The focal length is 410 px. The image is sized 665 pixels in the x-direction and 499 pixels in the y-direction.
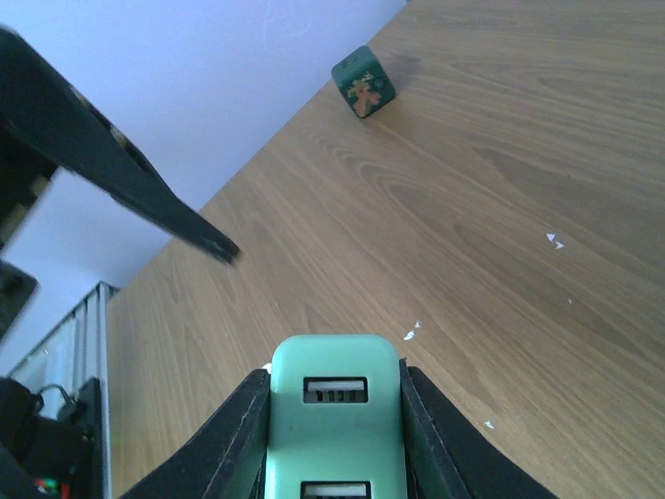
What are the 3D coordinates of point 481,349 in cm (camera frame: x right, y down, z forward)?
(9.8, 6.6, 27.1)

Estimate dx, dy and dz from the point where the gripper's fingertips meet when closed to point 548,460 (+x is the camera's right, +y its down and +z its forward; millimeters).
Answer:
(115, 80, 122)

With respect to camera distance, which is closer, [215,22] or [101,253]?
[215,22]

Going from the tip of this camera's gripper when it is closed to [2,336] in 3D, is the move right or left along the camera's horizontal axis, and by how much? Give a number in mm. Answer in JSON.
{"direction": "left", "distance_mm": 118}

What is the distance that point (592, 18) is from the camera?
1.262 ft

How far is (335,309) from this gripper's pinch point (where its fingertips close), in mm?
268

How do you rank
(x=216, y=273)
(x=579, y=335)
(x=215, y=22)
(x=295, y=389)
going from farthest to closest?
(x=215, y=22) > (x=216, y=273) > (x=579, y=335) > (x=295, y=389)

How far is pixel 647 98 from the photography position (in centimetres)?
30.4

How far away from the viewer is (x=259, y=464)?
0.080 metres

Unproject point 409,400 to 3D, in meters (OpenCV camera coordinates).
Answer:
(0.015, 0.029, 0.079)

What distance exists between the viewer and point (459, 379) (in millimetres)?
268

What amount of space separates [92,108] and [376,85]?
42.2cm

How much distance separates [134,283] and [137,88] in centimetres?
28.6

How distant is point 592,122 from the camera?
320 mm

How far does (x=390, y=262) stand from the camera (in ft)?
1.173

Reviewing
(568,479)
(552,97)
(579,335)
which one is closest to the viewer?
(568,479)

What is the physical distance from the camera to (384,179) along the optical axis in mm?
424

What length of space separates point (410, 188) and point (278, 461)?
34.6cm

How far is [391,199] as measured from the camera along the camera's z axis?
0.402 m

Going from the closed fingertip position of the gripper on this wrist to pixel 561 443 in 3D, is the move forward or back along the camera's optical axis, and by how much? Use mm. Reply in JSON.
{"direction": "forward", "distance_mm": 123}

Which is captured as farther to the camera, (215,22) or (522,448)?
(215,22)

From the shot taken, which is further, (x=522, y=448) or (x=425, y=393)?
(x=522, y=448)

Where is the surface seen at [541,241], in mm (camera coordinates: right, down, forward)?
(148, -7, 288)

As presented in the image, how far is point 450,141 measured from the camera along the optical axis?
40.0 cm

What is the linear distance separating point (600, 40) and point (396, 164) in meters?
0.211

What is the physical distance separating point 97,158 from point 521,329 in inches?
10.02

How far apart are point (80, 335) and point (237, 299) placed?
345 millimetres
